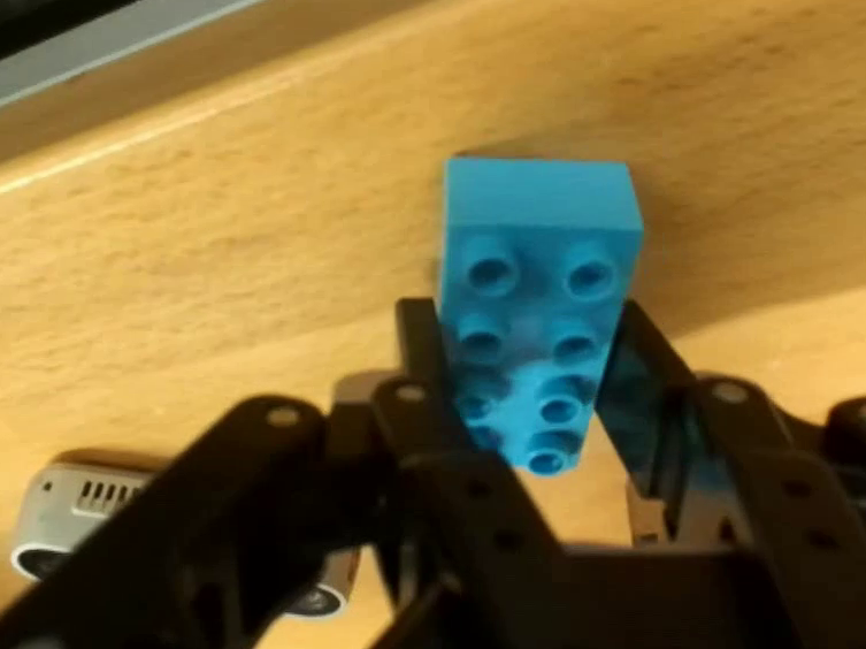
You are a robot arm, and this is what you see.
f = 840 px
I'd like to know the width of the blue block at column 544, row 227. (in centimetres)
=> about 3.1 centimeters
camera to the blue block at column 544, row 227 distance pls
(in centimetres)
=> about 13.4 centimeters
